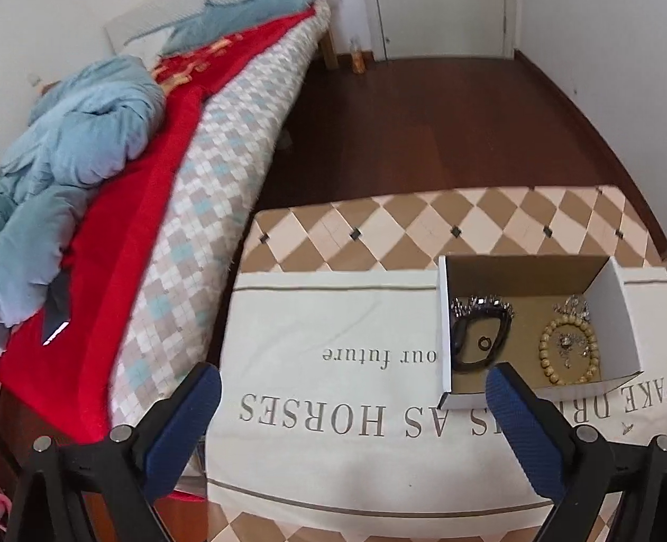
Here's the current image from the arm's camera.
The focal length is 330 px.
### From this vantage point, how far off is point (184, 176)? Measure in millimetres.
508

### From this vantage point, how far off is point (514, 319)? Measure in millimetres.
289

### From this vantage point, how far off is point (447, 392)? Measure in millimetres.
205

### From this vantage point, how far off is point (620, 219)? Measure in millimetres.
317

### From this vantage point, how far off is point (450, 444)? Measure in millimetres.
241

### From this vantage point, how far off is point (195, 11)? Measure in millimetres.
1356

